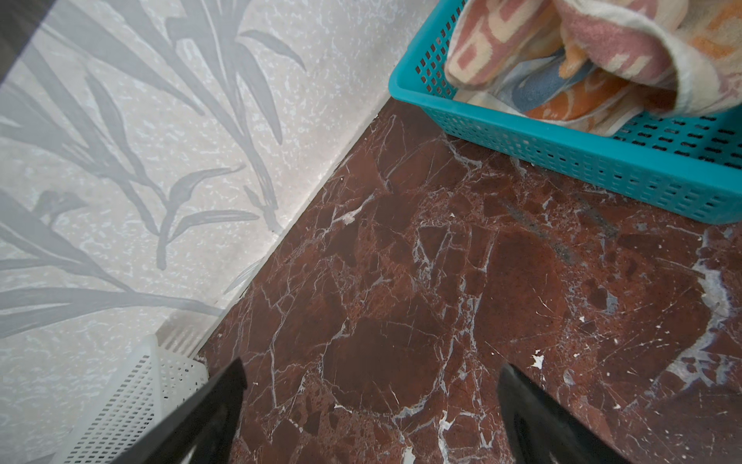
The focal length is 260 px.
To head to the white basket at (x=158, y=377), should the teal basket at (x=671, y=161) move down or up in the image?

Down.

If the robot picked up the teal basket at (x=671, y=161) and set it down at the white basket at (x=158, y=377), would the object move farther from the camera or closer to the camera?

Farther.

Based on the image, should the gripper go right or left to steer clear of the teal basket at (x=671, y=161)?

Left.

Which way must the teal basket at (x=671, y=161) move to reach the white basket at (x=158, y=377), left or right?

Left.

